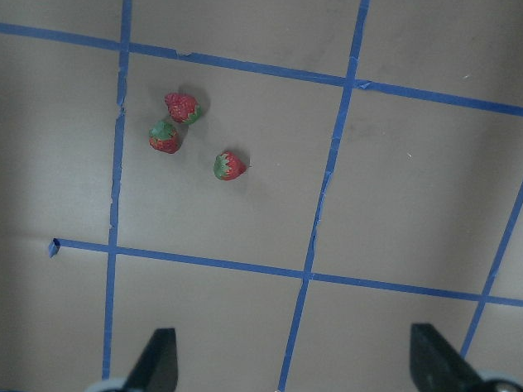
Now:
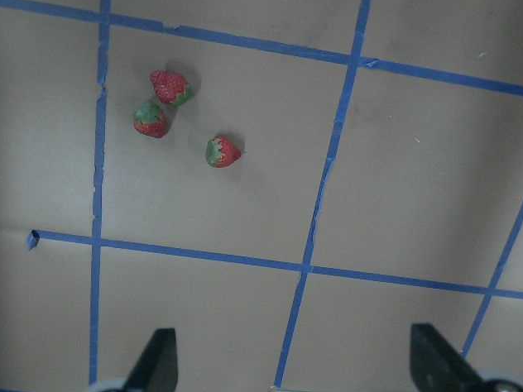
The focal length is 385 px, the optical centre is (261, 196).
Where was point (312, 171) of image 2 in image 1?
[312, 184]
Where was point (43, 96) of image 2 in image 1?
[68, 116]
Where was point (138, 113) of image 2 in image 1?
[153, 131]
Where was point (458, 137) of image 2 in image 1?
[447, 152]
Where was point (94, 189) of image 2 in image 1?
[112, 201]
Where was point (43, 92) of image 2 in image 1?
[68, 112]
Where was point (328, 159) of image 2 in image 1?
[327, 172]
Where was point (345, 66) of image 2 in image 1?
[341, 88]
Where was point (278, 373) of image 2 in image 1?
[282, 377]
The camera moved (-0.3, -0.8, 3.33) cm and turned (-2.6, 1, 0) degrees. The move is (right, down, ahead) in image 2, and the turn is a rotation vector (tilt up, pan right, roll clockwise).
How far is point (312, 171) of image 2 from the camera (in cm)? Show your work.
Same point in image 1: (312, 184)
Lens distortion: small
Without the rotation = (312, 184) rotated by (2.6, -1, 0) degrees = (305, 167)
Disparity in x = 305 - 312 = -7 px, too small to triangulate
Depth by eye ≈ 41.7 cm
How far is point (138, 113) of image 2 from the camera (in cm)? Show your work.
Same point in image 1: (153, 131)
Lens distortion: small
Without the rotation = (153, 131) rotated by (2.6, -1, 0) degrees = (145, 112)
Disparity in x = 145 - 138 = 7 px, too small to triangulate
Depth by eye ≈ 36.4 cm
